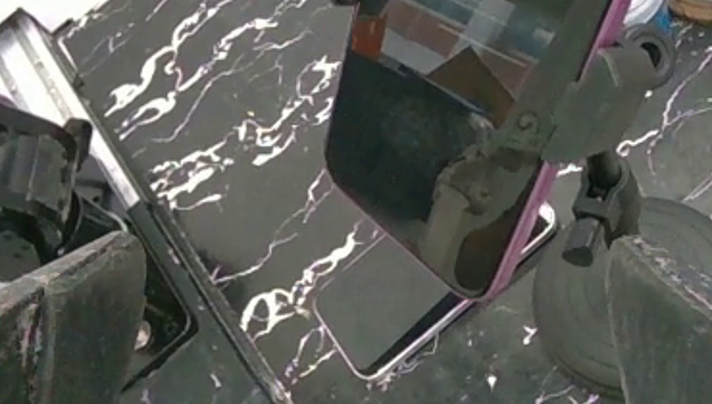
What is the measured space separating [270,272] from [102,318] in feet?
1.360

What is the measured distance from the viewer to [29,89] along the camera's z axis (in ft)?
2.435

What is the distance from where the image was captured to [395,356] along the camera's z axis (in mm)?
479

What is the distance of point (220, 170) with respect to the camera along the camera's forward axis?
0.608 metres

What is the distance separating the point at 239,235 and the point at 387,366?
15.1 centimetres

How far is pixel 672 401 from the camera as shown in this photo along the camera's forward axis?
0.112 m

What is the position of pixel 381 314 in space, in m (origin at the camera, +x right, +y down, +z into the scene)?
(0.016, 0.065, 0.495)

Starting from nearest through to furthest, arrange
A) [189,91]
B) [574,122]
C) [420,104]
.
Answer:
1. [574,122]
2. [420,104]
3. [189,91]

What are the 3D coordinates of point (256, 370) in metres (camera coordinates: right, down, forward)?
(-0.059, 0.102, 0.520)

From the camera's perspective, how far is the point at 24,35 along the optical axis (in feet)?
2.577

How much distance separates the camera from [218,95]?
64.4cm

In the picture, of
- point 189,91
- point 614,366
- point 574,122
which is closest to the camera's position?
point 574,122

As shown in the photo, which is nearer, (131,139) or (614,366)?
(614,366)

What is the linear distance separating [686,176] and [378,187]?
0.291 m

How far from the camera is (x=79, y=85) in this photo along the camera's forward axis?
2.359 ft

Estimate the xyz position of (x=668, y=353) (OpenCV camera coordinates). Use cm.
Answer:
(4.3, 2.1, 11.3)

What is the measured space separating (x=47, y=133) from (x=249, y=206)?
5.47 inches

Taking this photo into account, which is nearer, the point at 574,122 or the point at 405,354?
the point at 574,122

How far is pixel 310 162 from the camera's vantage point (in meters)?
0.576

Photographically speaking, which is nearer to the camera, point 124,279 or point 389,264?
point 124,279

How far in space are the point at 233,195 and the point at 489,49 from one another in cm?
41.9

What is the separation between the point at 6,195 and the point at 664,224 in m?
0.362

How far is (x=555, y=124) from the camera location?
18.1 centimetres
